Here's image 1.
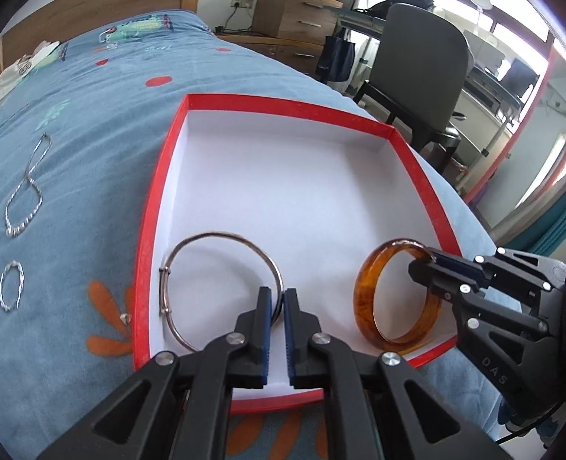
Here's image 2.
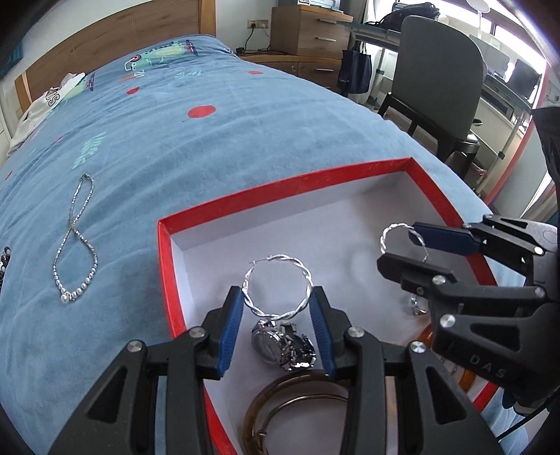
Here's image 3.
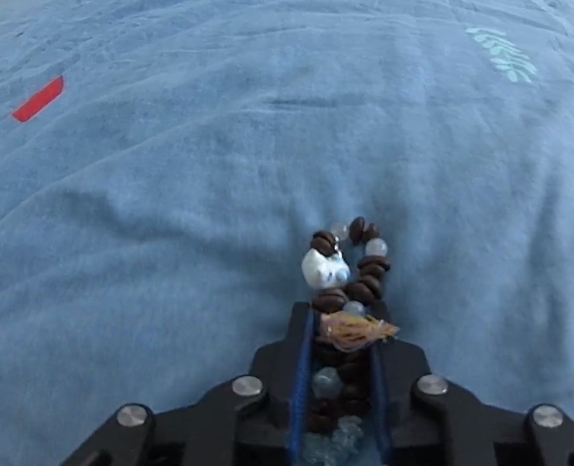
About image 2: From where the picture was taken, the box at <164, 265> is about 9.7 cm away.
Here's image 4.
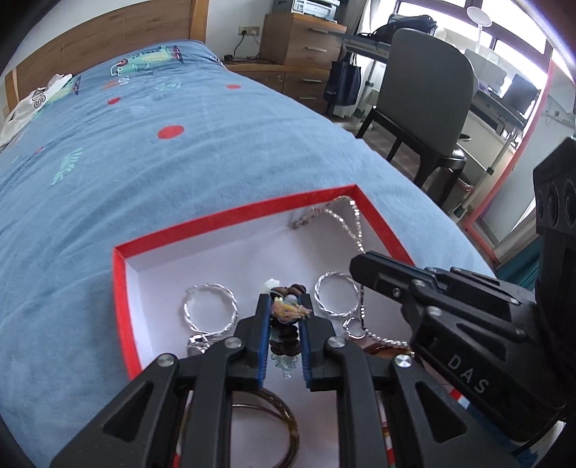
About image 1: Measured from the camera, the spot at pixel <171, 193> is 13.6 cm away.
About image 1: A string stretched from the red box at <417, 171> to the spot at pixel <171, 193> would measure 20.1 cm.
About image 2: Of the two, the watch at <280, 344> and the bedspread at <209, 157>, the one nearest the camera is the watch.
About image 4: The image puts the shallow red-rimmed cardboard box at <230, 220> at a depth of 15.5 cm.
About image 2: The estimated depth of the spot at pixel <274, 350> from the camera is 10.0 cm.
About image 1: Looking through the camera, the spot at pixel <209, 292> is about 11.6 cm away.
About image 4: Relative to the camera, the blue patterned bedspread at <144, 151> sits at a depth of 24.2 cm.
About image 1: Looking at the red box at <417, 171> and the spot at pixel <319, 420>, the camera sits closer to the spot at pixel <319, 420>.
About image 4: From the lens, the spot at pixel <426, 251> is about 20.8 cm away.
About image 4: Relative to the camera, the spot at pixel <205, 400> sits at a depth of 4.8 cm.
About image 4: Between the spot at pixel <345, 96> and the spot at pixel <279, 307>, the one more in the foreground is the spot at pixel <279, 307>.
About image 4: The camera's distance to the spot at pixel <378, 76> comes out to 119.4 cm.
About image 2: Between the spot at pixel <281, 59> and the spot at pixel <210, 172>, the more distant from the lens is the spot at pixel <281, 59>.
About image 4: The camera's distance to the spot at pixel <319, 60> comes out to 117.9 cm.
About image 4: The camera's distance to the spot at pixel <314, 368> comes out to 6.9 cm.
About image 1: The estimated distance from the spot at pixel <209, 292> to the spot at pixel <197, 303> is 0.9 cm.
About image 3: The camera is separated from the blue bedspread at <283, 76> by 20.2 cm.
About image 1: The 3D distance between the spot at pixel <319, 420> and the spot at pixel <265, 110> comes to 22.4 cm.
